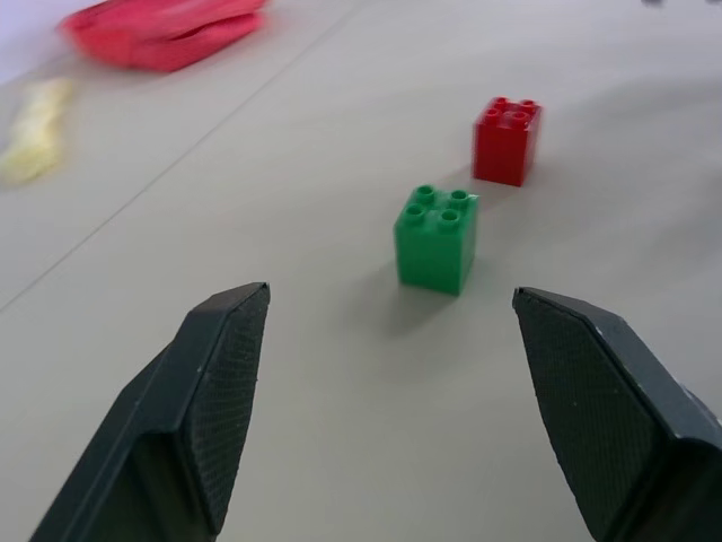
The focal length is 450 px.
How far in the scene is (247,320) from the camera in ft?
0.274

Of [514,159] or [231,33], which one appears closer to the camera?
[514,159]

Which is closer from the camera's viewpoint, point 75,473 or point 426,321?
point 75,473

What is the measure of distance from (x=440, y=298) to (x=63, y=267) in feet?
0.885

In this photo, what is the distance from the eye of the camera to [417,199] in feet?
0.749

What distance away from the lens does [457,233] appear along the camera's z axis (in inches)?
8.17

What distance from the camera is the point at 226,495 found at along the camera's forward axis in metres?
0.071

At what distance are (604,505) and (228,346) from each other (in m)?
0.064

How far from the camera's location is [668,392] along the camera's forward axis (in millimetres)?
60

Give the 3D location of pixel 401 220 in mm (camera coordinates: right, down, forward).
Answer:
(20, -26, 221)

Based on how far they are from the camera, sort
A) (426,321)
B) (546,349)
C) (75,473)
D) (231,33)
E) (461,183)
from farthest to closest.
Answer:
(231,33)
(461,183)
(426,321)
(546,349)
(75,473)

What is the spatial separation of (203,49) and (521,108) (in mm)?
414

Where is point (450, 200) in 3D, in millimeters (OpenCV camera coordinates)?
(44, -36, 220)

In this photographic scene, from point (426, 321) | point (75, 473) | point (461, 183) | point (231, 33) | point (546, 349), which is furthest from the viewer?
point (231, 33)

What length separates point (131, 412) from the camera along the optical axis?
60mm

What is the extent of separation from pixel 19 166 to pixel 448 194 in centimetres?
42.0

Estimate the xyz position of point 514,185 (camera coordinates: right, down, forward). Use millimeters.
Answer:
(101, -57, 293)

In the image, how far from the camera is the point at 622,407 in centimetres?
6.3

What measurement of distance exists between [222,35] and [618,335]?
0.595 metres

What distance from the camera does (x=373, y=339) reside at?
0.218 m

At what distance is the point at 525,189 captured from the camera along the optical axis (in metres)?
0.288
